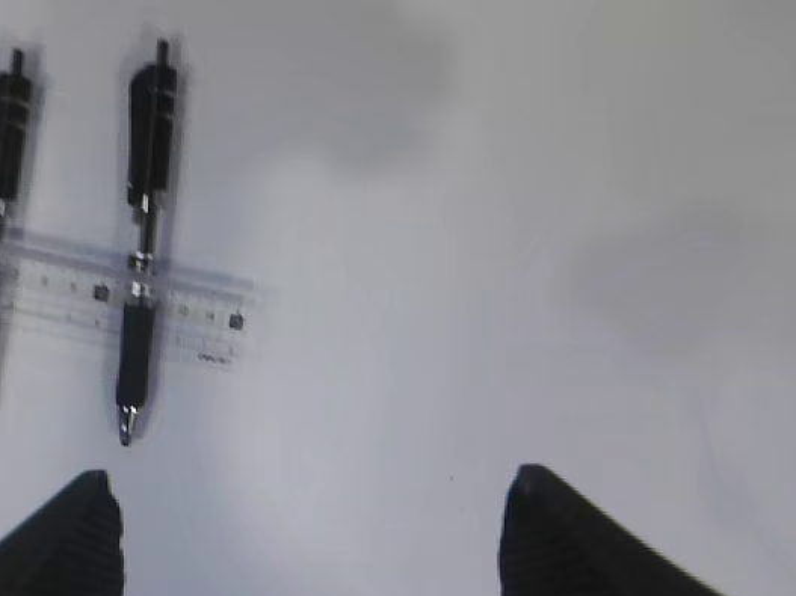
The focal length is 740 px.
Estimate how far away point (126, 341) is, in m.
0.278
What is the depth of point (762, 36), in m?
0.287
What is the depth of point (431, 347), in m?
0.296
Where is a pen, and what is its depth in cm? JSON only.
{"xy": [153, 86], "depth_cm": 26.4}
